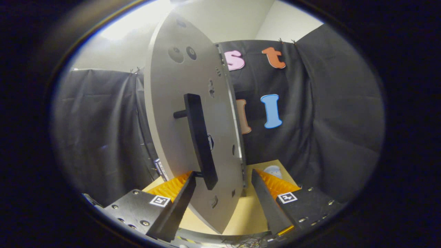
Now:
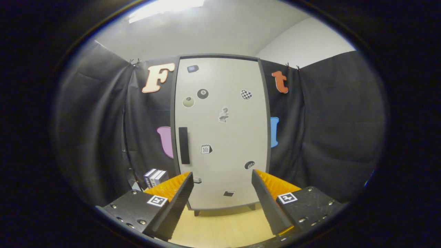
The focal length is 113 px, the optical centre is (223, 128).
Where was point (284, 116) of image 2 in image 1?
[286, 92]
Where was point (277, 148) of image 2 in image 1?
[281, 128]
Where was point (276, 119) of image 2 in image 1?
[275, 96]
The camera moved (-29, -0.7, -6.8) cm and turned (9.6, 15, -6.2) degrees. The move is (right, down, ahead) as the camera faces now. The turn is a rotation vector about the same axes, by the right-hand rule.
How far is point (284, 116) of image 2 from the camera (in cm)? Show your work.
In image 1: (286, 92)
Lens distortion: too large to triangulate
Depth ≈ 98.2 cm
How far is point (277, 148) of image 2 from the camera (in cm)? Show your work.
In image 1: (281, 128)
Lens distortion: too large to triangulate
Depth ≈ 97.7 cm
